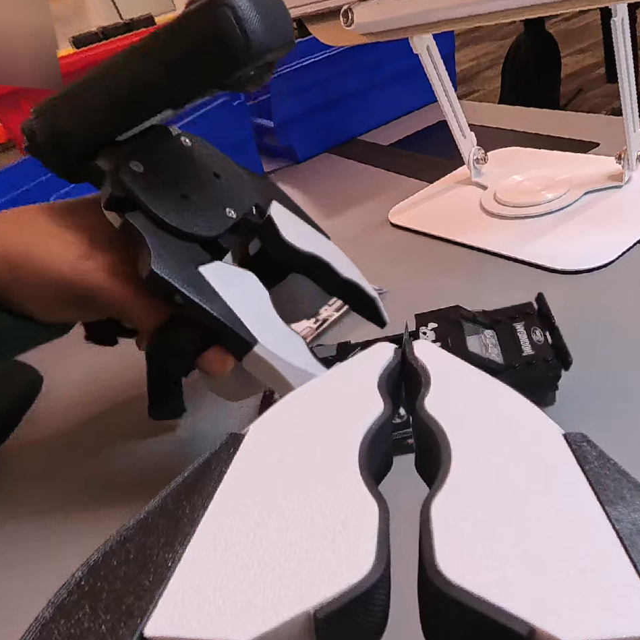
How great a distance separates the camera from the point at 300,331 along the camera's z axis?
38.0 centimetres

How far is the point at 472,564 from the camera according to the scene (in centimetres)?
6.6

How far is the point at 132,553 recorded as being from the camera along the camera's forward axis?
2.99 inches

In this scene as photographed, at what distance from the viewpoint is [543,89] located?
252.1cm

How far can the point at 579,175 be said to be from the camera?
43.8cm

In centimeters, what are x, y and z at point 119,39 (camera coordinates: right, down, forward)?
(-33.2, -47.9, 109.7)

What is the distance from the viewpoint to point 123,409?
1.264ft

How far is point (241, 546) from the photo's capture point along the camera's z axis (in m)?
0.074

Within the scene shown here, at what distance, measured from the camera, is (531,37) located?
239.6 cm

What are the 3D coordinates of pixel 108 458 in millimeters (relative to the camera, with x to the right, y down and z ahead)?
(-122, 87, 343)

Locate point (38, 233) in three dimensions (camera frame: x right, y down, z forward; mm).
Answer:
(-120, -35, 273)

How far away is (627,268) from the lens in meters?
0.327

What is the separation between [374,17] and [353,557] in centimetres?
38.9
